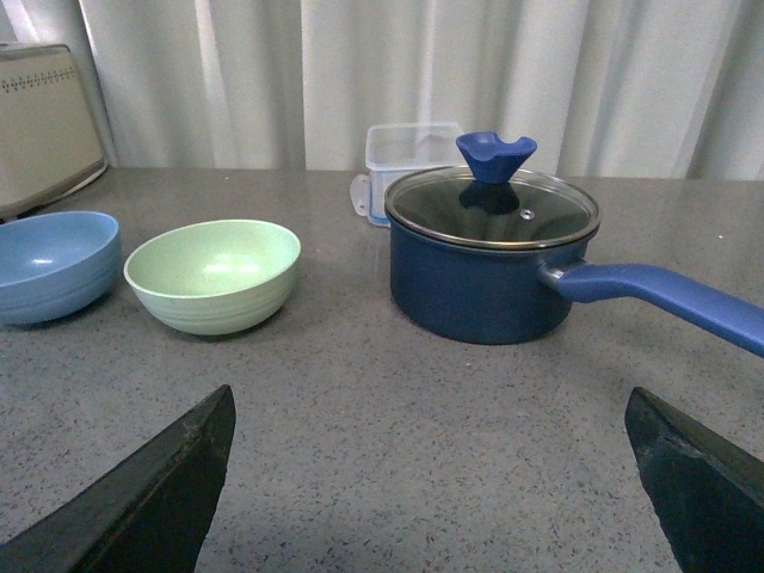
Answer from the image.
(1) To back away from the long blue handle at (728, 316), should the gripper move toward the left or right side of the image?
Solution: Left
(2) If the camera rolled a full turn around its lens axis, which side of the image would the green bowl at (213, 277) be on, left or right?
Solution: Left
